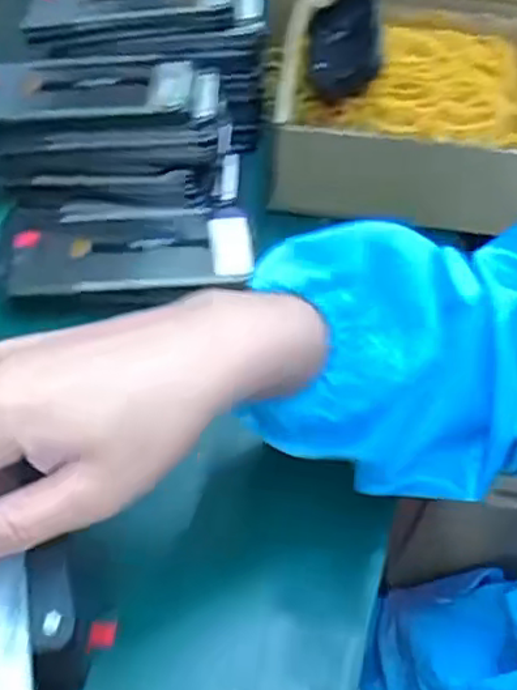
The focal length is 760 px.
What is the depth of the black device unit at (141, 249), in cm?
49.7
